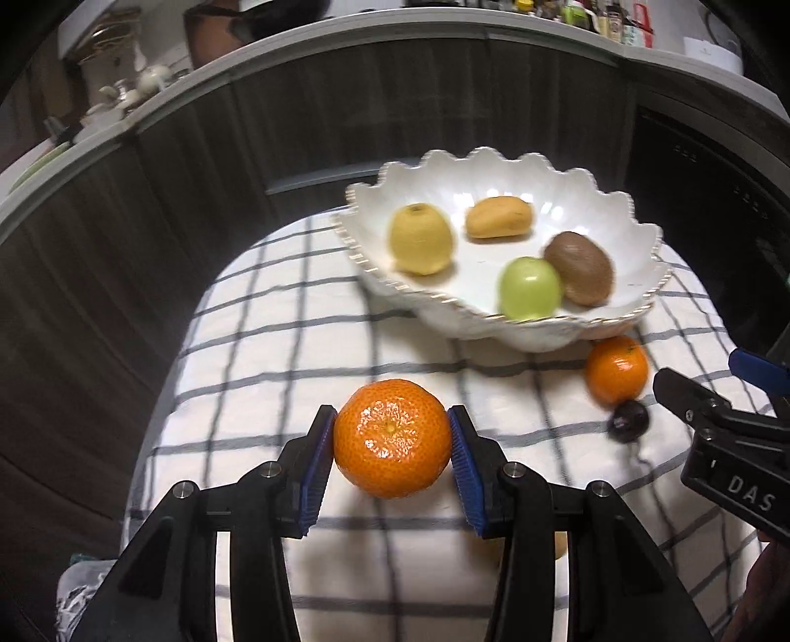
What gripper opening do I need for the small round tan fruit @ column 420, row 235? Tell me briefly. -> About 5.1 centimetres, judging by the image.
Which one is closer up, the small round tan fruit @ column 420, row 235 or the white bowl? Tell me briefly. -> The white bowl.
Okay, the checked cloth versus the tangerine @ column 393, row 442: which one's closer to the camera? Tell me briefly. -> The tangerine is closer to the camera.
